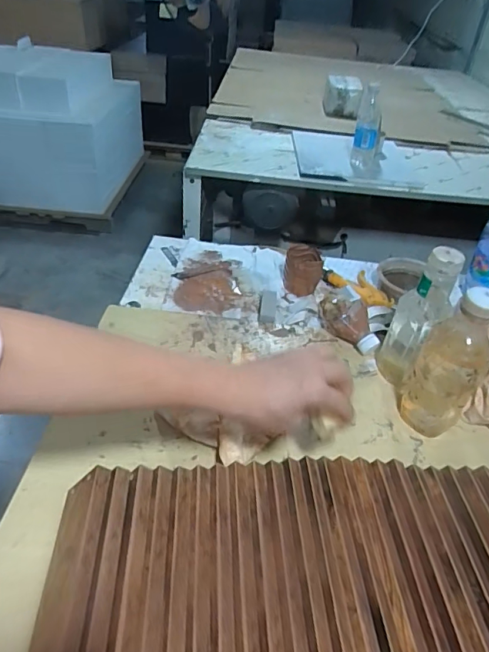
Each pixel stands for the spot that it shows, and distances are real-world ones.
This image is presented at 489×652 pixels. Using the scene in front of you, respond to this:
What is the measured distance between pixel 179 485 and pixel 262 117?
1439 mm

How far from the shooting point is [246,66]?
7.279 ft

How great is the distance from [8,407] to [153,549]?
181 millimetres

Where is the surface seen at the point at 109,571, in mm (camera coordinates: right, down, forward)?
(-116, 211, 400)

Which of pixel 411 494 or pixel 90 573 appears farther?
pixel 411 494

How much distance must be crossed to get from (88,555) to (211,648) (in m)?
0.132

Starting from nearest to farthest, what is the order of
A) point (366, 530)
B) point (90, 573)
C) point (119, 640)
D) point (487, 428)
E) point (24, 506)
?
point (119, 640) → point (90, 573) → point (366, 530) → point (24, 506) → point (487, 428)

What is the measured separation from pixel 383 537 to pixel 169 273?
59.4cm

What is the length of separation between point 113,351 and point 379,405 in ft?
1.323

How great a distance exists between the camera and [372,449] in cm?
58.9

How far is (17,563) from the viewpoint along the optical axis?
45.3 cm

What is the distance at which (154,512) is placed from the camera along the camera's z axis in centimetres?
43.9

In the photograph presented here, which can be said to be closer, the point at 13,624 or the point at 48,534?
the point at 13,624

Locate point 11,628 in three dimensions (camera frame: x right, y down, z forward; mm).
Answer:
(-211, 274, 421)

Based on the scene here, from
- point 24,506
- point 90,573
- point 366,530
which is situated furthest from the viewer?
point 24,506

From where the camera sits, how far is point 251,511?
450mm

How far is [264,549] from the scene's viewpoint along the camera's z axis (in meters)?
0.425

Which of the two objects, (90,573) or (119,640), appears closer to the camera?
(119,640)

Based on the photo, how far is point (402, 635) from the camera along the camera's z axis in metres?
0.371

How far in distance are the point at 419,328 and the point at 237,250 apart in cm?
45.1

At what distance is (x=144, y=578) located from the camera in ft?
1.298

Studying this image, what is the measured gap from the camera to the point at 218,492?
0.462 m

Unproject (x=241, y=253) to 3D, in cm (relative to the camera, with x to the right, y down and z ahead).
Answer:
(-0.7, -14.8, 94.9)
